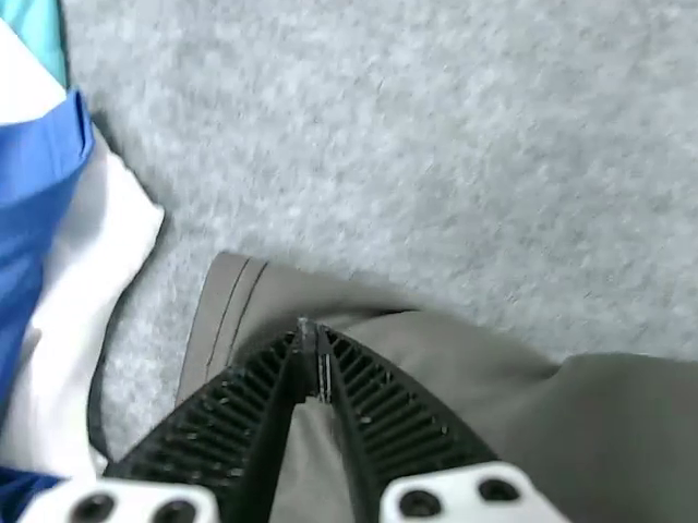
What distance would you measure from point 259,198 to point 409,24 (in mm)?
89

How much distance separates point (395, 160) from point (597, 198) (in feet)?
0.25

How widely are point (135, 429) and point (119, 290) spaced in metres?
0.06

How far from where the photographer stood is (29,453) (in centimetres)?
17.1

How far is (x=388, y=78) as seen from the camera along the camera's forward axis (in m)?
0.19

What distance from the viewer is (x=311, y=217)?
194 mm

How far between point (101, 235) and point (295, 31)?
4.21 inches

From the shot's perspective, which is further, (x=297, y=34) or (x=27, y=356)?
(x=297, y=34)

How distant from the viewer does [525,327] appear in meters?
0.19

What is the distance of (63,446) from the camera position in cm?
17.6

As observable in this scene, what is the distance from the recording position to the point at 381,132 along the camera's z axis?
19.3 cm

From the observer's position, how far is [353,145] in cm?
19.3

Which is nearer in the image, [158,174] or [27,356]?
[27,356]

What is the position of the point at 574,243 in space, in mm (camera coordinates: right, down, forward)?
(90, -5, 187)

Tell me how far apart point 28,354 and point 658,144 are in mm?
239

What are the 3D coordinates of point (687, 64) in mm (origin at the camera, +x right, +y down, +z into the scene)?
(133, -72, 186)

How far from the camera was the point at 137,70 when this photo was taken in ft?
0.65

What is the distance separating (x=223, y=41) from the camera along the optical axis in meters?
0.20

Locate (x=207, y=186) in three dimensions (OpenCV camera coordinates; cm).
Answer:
(-5.0, -2.7, 19.6)

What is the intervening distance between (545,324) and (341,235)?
0.275 ft
